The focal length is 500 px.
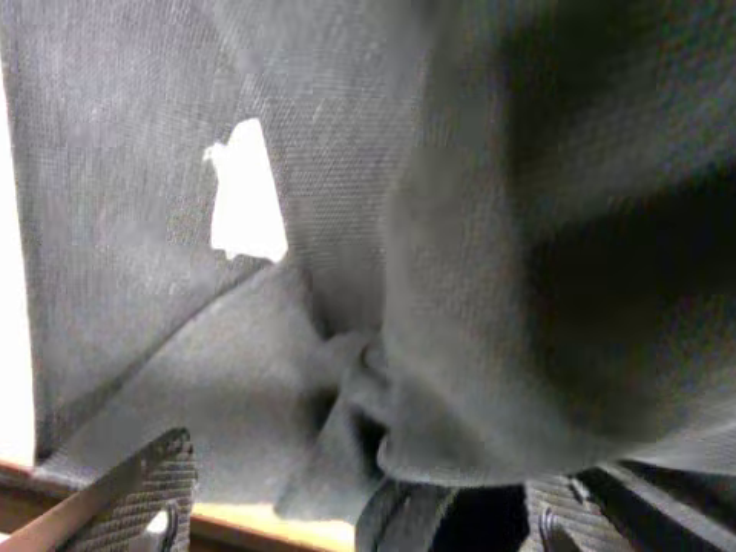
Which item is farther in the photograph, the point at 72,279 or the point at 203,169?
the point at 72,279

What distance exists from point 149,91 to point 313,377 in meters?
0.084

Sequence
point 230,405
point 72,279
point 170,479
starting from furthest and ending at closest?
point 230,405 > point 72,279 > point 170,479

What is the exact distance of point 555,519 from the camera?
8.1cm

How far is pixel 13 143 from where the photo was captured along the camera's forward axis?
102 mm

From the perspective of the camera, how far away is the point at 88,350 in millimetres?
151

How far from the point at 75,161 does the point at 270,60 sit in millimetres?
51

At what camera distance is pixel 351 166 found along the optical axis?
0.319 ft

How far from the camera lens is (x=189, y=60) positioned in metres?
0.086

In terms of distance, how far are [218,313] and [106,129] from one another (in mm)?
52

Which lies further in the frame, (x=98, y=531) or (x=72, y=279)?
(x=72, y=279)

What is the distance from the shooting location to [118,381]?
0.524 ft

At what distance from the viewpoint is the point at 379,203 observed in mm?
102

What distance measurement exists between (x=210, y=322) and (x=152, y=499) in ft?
0.202

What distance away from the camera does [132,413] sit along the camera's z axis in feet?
0.552

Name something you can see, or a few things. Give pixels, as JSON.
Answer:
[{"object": "shirt", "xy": [485, 276]}]

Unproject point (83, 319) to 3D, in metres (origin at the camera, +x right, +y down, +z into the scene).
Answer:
(-0.082, 0.013, 0.141)

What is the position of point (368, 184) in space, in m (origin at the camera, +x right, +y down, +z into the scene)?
(0.000, -0.018, 0.099)
